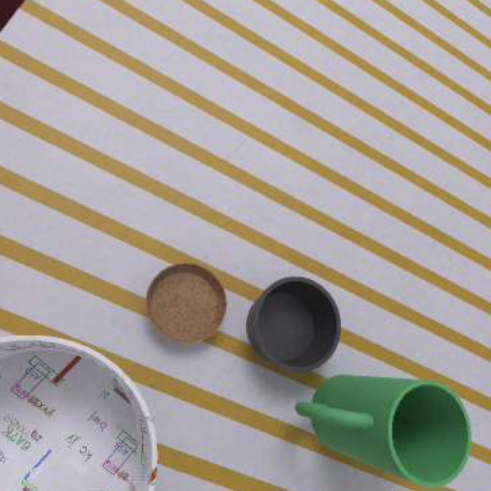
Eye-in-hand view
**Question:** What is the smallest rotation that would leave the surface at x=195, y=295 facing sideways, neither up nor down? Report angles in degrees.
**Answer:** 90

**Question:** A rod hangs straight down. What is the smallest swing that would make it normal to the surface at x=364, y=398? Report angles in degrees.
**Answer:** 90

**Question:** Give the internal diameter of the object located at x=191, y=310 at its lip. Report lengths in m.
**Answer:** 0.064

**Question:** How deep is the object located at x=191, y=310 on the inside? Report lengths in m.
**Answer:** 0.012

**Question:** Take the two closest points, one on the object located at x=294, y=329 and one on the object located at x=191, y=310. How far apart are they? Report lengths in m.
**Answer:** 0.020

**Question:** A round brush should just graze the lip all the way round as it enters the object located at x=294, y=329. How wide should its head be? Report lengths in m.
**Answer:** 0.070

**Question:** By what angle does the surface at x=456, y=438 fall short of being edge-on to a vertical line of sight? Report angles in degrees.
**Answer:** 0

